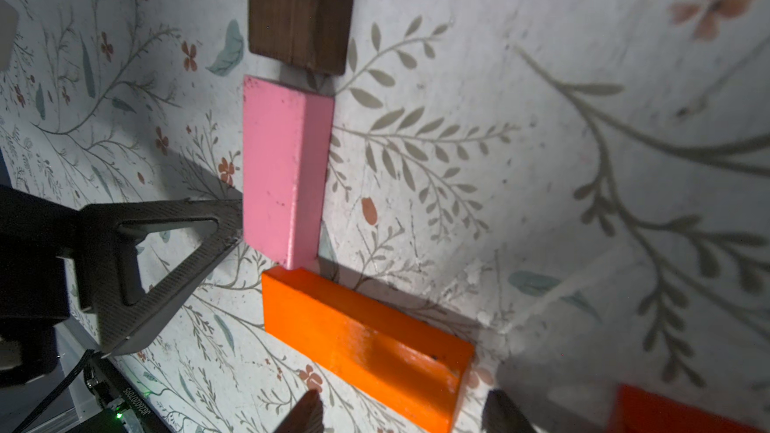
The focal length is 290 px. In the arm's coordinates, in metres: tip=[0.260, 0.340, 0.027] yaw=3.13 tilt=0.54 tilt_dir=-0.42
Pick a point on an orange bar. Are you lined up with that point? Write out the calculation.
Orange bar: pixel (407, 362)
Where the gripper would land: (414, 399)
Error right in the picture ≈ -0.002 m
Error up in the picture ≈ 0.012 m
Picture right, in the arm's axes = (cos(yaw), sin(yaw)) = (cos(3.13), sin(3.13)) = (-1.000, 0.012)
Picture up, in the arm's axes = (-sin(yaw), cos(yaw)) = (-0.012, -1.000)
Move = error right · picture right + error up · picture up = -0.002 · (-1.000, 0.012) + 0.012 · (-0.012, -1.000) = (0.002, -0.012) m
New position = tip + move = (0.260, 0.340) + (0.002, -0.012) = (0.262, 0.328) m
Length of the move = √(0.002² + (-0.012)²) = 0.012 m
Lined up (within 0.02 m)? 0.012 < 0.02, so yes
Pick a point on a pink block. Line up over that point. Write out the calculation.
Pink block: pixel (287, 118)
Where the gripper would land: (414, 399)
Error right in the picture ≈ -0.044 m
Error up in the picture ≈ 0.083 m
Picture right, in the arm's axes = (cos(yaw), sin(yaw)) = (cos(3.13), sin(3.13)) = (-1.000, 0.012)
Picture up, in the arm's axes = (-sin(yaw), cos(yaw)) = (-0.012, -1.000)
Move = error right · picture right + error up · picture up = -0.044 · (-1.000, 0.012) + 0.083 · (-0.012, -1.000) = (0.043, -0.084) m
New position = tip + move = (0.260, 0.340) + (0.043, -0.084) = (0.303, 0.256) m
Length of the move = √(0.043² + (-0.084)²) = 0.094 m
Lined up already (within 0.02 m)? 0.094 ≥ 0.02, so no
